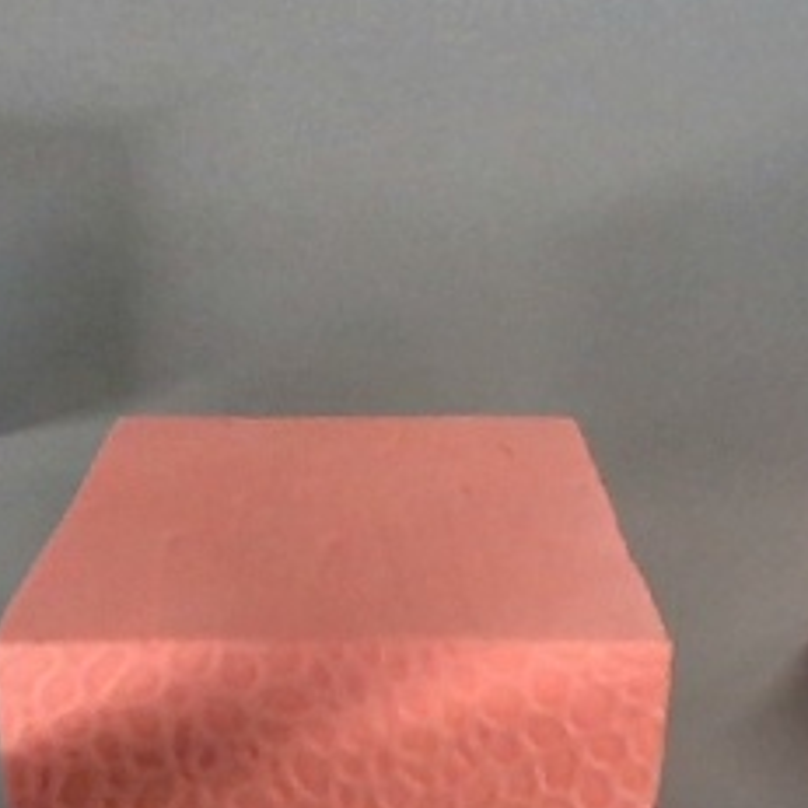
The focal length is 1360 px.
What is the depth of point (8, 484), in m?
0.284
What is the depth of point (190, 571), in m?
0.129
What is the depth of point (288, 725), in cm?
11.8
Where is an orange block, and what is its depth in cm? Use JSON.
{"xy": [330, 673], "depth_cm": 11.7}
